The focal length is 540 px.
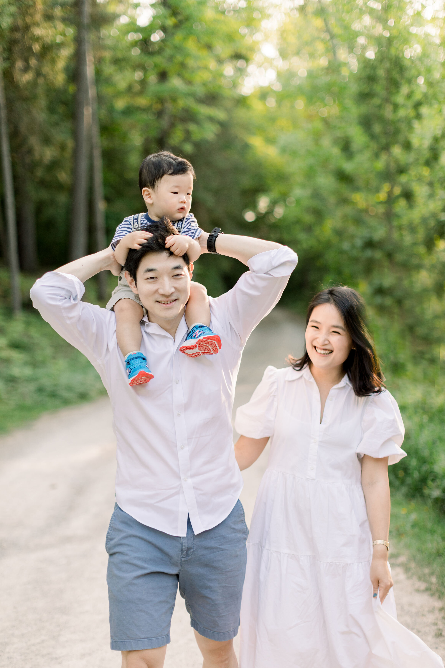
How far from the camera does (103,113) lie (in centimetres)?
1952

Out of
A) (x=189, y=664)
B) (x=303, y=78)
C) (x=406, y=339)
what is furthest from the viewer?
(x=303, y=78)

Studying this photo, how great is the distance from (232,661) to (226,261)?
27565 mm

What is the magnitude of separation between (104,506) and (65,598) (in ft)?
5.25

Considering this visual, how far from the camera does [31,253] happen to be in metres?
19.5

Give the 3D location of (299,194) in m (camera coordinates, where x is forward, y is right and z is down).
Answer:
(17.59, 2.51, -4.56)

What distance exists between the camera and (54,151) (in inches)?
605

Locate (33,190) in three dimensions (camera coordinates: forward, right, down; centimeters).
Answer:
(1820, -637, -484)

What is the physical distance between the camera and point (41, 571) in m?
4.11

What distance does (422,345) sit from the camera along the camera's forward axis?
36.1 ft

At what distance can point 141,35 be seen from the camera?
16.9 meters

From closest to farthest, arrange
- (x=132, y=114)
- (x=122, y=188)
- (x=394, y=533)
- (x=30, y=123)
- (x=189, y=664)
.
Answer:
(x=189, y=664)
(x=394, y=533)
(x=30, y=123)
(x=132, y=114)
(x=122, y=188)

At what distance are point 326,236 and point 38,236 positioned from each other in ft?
46.9

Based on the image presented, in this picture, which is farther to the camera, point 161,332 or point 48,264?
point 48,264

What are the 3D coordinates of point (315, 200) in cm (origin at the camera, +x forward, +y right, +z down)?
(1673, 288, -413)

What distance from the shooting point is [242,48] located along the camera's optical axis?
66.8 ft

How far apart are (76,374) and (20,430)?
336 cm

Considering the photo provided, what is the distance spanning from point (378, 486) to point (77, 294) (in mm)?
1540

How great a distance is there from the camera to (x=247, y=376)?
11.6 m

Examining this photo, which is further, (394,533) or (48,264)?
(48,264)

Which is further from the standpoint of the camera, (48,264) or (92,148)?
(48,264)

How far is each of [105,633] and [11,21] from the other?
39.5 feet

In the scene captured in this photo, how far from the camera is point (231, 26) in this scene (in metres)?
18.7
